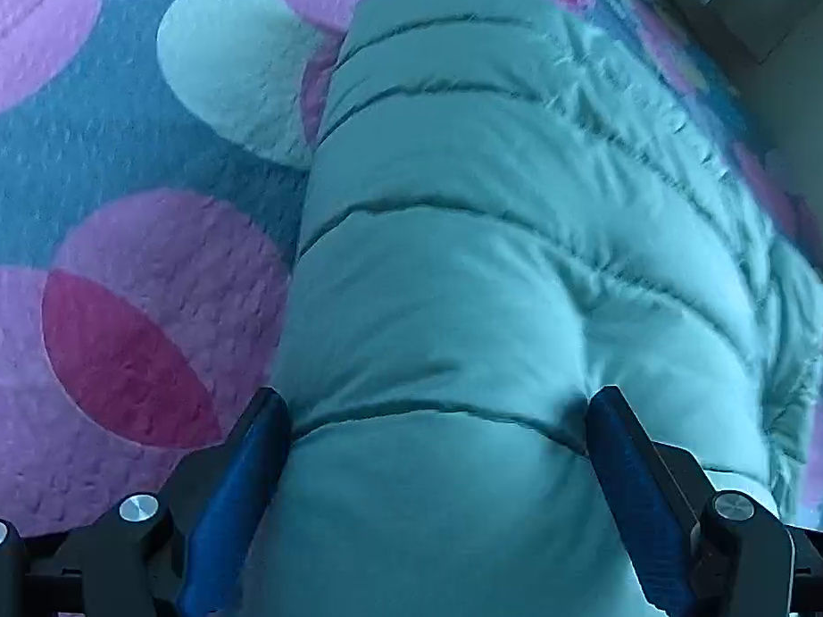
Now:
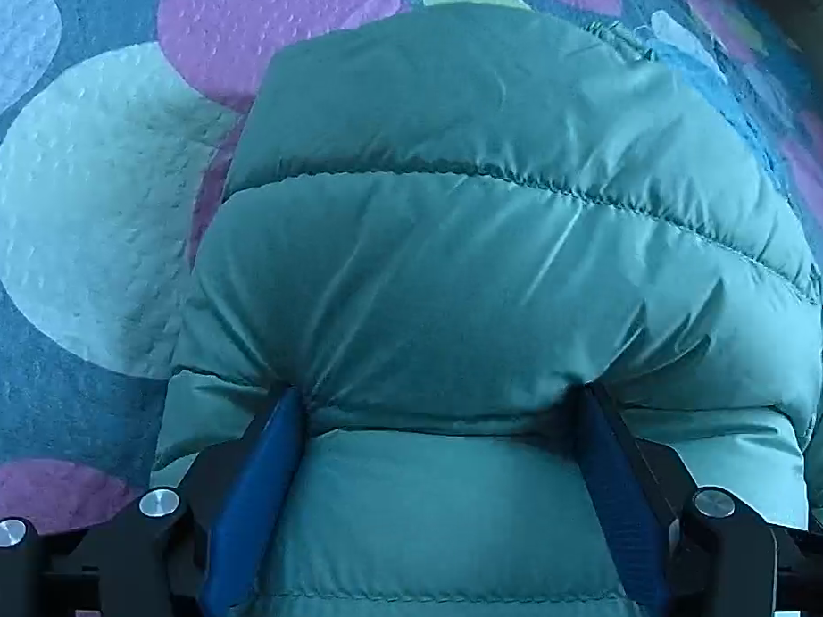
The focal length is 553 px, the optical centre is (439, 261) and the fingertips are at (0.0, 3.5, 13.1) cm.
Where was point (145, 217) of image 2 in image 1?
[269, 76]
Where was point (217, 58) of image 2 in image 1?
[311, 0]
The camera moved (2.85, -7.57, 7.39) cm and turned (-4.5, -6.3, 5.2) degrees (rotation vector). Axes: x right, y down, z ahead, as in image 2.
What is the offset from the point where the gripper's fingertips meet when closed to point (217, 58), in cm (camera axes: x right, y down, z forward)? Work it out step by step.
Same point in image 1: (311, 0)
Lens distortion: large, but it has little effect on this depth
Corrected for the turn = (311, 0) rotated by (4.5, 6.3, -5.2) degrees = (345, -38)
Shift in x = 345 - 217 = 128 px
Pixels from centre = 345 - 439 = -94 px
Depth = (focal length · move right - pixels from centre · move ahead) / shift = (553 · 2.85 - (-94) · 7.39) / 128 = (1576.05 - (-694.66)) / 128 = 2270.71 / 128 = 17.7 cm
Right of the camera ≈ -8.0 cm
Down from the camera ≈ -7.3 cm
Offset = (right, down, depth) - fingertips = (-8.0, -7.3, 17.7) - (0.0, 3.5, 13.1) = (-8.0, -10.8, 4.6) cm
Between the fingers? no
